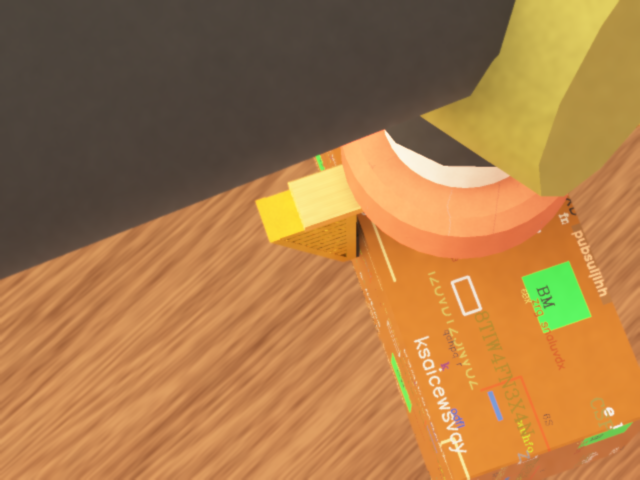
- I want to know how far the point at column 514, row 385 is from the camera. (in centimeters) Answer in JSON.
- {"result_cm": 56}
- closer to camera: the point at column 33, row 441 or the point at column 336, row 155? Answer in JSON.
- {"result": "point at column 336, row 155"}
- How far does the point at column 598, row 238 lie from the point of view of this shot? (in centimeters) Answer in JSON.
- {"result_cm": 186}
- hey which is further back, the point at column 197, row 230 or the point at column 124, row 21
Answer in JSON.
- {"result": "point at column 197, row 230"}
